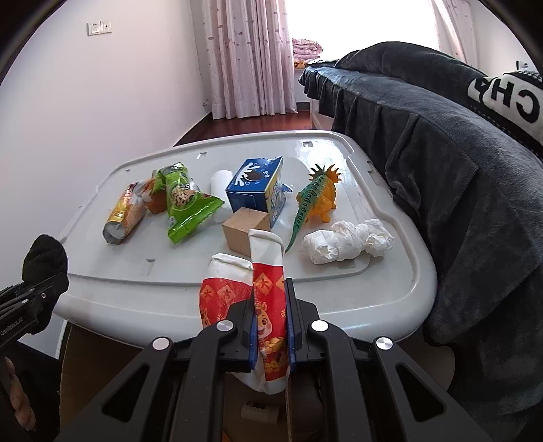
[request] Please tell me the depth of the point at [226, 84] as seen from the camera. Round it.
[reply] Somewhere near 151cm.
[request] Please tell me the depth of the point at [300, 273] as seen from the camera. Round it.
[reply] Somewhere near 20cm.
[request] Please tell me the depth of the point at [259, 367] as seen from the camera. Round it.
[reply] Somewhere near 8cm.
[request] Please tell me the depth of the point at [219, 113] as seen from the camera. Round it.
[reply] Somewhere near 174cm.
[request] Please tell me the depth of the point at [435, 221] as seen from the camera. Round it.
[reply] Somewhere near 19cm.
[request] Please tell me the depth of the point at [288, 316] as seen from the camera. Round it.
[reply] Somewhere near 9cm.
